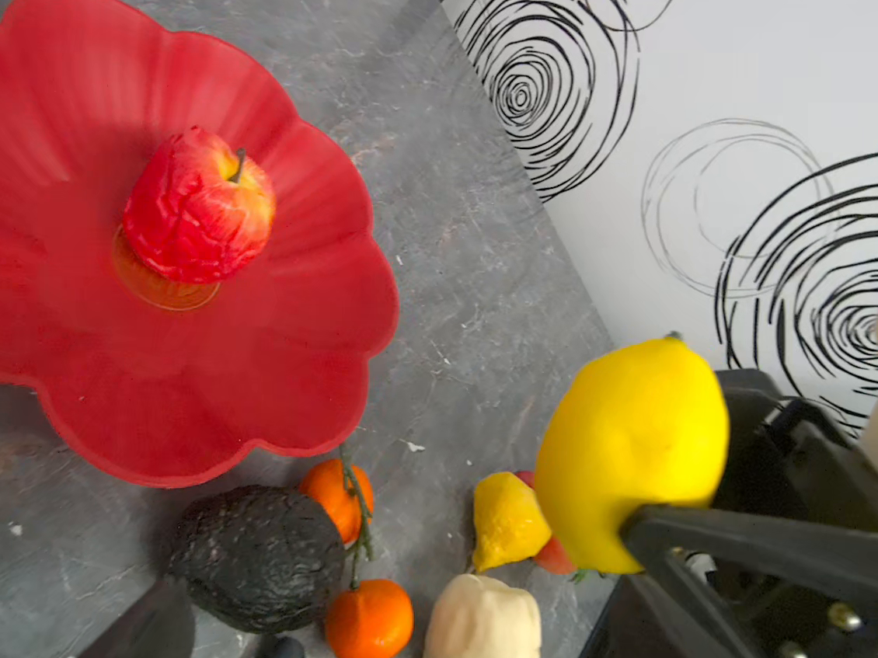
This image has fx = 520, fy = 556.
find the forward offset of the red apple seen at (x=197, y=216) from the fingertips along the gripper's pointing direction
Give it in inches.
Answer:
Approximately 7.2 in
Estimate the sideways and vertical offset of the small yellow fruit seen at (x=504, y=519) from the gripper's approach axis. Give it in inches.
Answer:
Right: 2.7 in, down: 7.4 in
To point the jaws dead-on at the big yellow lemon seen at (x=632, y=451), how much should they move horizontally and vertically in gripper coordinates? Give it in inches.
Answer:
Right: 3.1 in, down: 1.3 in
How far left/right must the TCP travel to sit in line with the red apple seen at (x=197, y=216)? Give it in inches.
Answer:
Left: 3.9 in
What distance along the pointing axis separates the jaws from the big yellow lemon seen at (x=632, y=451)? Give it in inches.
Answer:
Approximately 2.9 in
